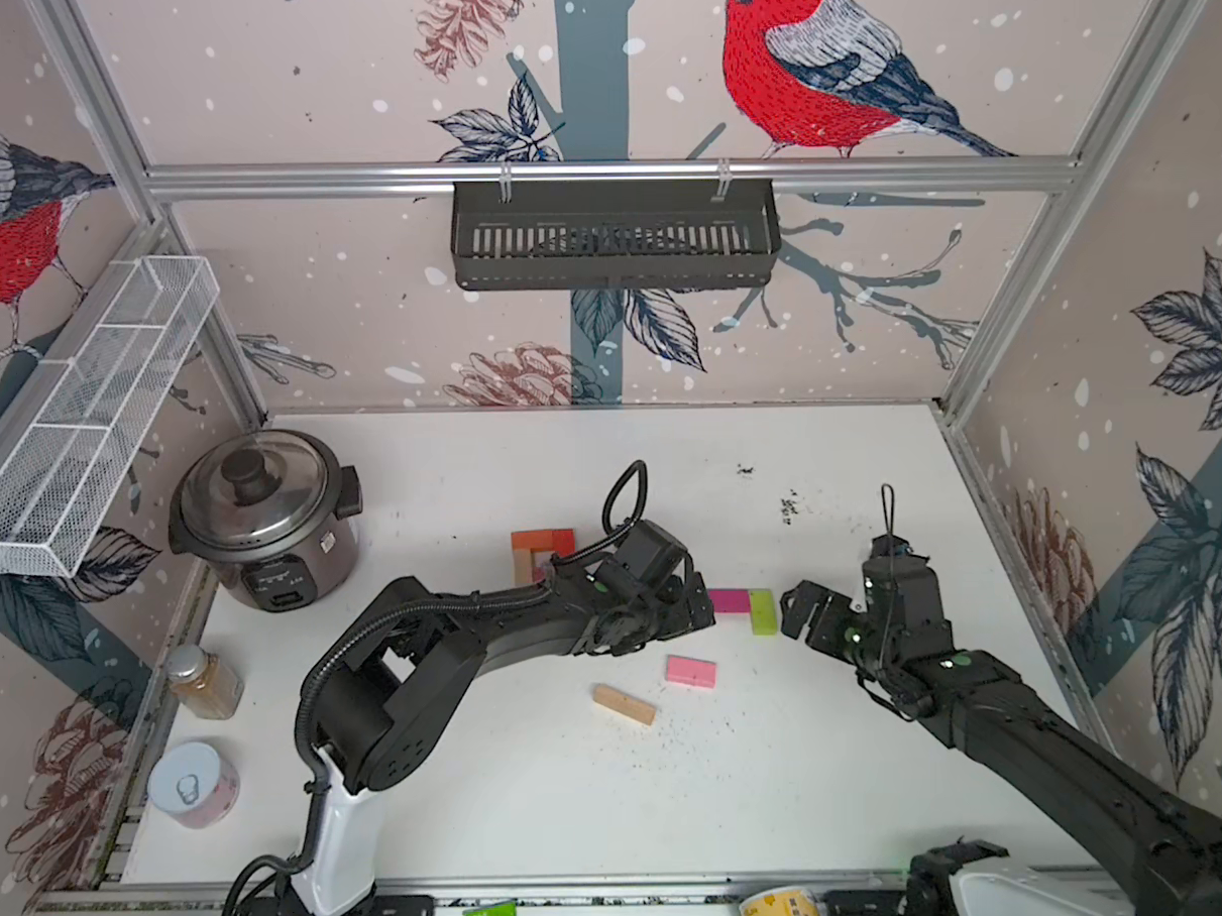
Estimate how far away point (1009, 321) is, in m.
1.117
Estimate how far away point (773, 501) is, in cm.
112.2
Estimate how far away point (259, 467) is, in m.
0.879
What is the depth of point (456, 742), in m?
0.889
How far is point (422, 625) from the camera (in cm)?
56.3
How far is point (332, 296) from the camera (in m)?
1.103
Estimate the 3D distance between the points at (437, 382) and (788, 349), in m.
0.587
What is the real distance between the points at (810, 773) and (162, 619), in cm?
87.8
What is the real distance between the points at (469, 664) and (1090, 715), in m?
0.889
